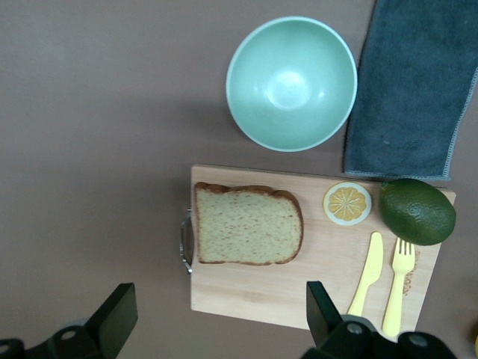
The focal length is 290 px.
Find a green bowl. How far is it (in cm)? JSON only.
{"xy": [291, 81], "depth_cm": 33.9}
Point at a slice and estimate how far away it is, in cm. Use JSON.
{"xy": [249, 224], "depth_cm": 38.3}
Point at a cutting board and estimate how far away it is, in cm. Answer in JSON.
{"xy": [266, 293], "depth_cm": 42.9}
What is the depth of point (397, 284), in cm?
38.7
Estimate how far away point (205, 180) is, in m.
0.392
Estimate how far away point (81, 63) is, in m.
0.380
